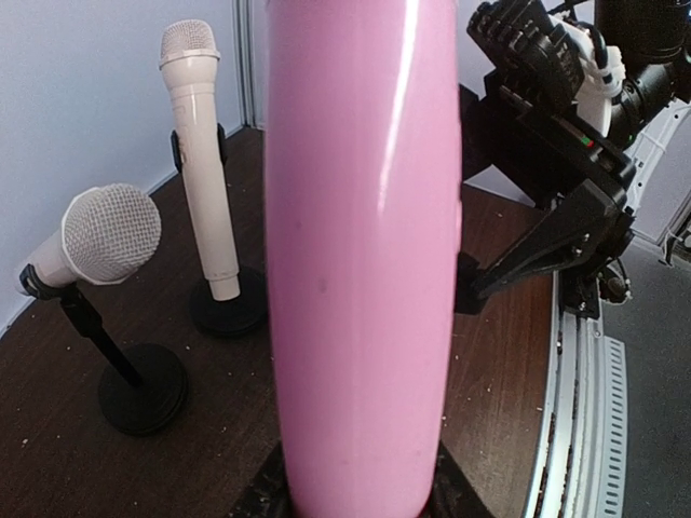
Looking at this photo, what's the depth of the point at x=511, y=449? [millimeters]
334mm
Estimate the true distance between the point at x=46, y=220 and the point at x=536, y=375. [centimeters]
73.7cm
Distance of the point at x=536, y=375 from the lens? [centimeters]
39.7cm
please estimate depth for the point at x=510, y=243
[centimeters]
56.2cm
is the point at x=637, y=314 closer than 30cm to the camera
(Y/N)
N
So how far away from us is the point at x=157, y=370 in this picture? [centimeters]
35.2cm
